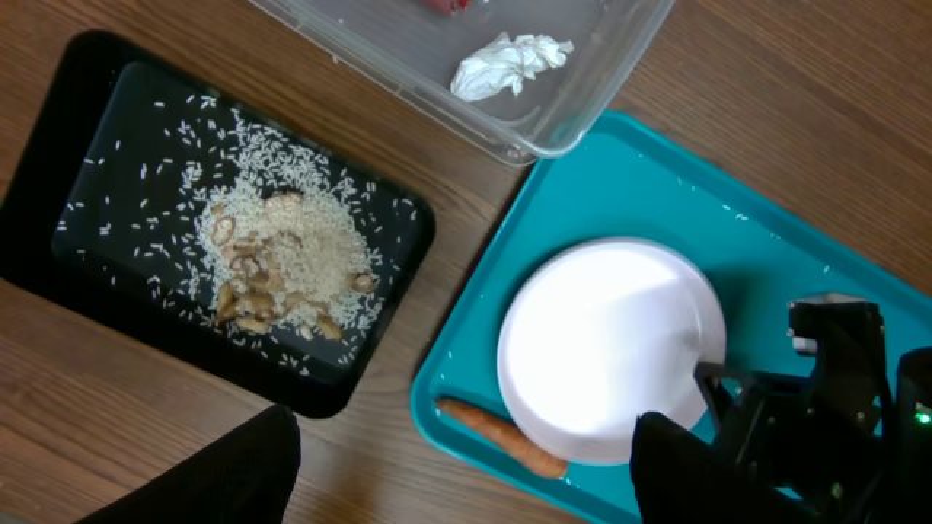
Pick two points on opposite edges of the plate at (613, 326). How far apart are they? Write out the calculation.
Physical size ~ 18.9 cm
Edge pixels: (505, 405), (714, 292)
Apparent size = sqrt((714 - 505)**2 + (405 - 292)**2) = 238 px
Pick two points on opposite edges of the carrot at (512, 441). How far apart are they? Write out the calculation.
Physical size ~ 11.3 cm
Edge pixels: (449, 399), (563, 475)
Apparent size = sqrt((563 - 449)**2 + (475 - 399)**2) = 137 px
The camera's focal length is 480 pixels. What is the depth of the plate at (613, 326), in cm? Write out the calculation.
Depth = focal length * physical size / apparent size = 480 * 18.9 / 238 = 38.1 cm
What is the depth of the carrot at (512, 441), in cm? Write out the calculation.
Depth = focal length * physical size / apparent size = 480 * 11.3 / 137 = 39.6 cm
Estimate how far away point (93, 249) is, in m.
0.359
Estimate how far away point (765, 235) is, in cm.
38.7
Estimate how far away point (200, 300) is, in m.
0.369
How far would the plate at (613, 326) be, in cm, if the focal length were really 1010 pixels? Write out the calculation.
Depth = focal length * physical size / apparent size = 1010 * 18.9 / 238 = 80.2 cm
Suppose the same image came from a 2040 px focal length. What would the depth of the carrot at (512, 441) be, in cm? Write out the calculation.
Depth = focal length * physical size / apparent size = 2040 * 11.3 / 137 = 168.3 cm
